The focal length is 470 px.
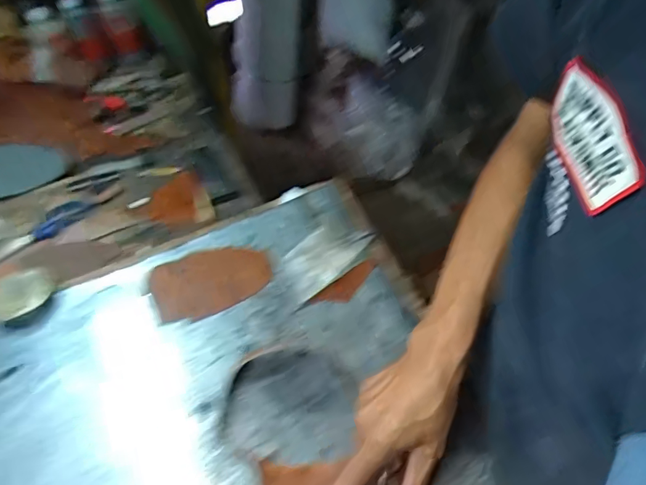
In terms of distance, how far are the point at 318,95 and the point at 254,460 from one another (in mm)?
1886

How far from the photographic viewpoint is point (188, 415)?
0.496 metres

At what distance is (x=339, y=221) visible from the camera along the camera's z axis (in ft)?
2.094

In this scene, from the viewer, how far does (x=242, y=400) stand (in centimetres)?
50.0

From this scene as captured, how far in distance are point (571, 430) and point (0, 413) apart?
0.551 meters

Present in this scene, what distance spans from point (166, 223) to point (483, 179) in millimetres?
462

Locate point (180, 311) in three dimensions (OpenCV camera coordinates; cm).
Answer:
(-17.5, 8.4, 58.6)

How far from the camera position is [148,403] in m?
0.516

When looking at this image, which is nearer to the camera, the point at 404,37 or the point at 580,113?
the point at 580,113

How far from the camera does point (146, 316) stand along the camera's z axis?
0.581 m

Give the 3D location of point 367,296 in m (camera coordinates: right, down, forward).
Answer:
(0.054, 0.065, 0.559)

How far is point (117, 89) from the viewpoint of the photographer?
3.390 feet

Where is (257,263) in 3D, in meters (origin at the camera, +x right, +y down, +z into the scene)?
(-0.083, 0.027, 0.608)

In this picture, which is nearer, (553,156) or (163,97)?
(553,156)

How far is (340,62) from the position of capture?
201.3 cm

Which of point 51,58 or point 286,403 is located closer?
point 286,403

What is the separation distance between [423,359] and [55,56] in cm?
100.4

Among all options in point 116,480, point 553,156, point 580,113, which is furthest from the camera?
point 116,480

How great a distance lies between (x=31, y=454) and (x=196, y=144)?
0.536 metres

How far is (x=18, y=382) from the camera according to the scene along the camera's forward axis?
538 mm

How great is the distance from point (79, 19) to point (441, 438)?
1070mm

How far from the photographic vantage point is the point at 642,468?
8.94 inches

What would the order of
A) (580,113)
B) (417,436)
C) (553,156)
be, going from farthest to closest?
(417,436), (553,156), (580,113)
